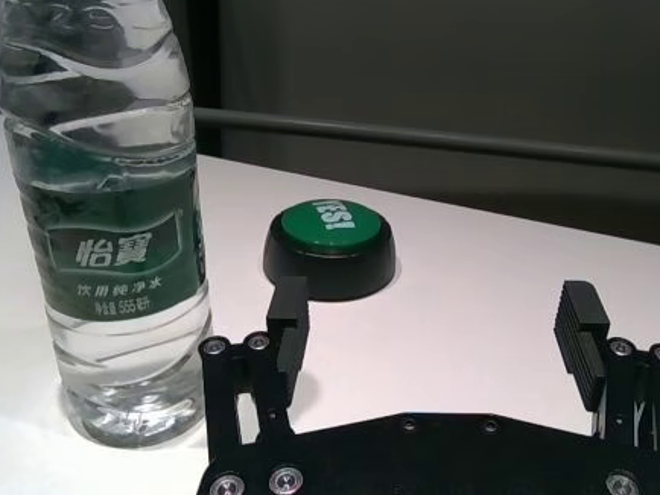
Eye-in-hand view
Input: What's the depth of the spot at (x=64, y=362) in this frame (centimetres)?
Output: Estimated at 24.4 cm.
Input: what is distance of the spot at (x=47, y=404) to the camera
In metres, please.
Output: Its depth is about 0.290 m.
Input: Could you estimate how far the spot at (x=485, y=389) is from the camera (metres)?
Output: I'd estimate 0.298 m.
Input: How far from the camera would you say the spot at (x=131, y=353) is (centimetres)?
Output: It's 23.5 cm away.
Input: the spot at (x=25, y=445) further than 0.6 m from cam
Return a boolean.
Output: False
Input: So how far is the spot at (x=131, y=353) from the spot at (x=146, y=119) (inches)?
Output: Roughly 3.5 in.
